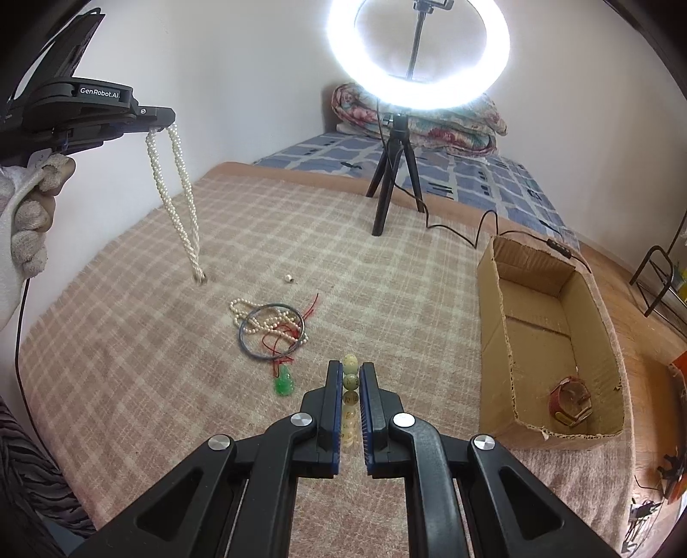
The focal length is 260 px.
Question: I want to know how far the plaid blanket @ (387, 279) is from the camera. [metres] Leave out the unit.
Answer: 0.332

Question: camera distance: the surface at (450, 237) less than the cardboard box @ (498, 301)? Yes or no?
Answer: No.

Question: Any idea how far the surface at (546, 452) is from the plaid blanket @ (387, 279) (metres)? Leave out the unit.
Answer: 0.281

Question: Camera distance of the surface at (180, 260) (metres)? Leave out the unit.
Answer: 0.343

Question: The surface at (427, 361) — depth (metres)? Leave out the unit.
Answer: 0.251

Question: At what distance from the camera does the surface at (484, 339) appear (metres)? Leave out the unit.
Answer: 0.253

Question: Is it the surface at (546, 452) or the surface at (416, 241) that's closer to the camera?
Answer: surface at (546, 452)

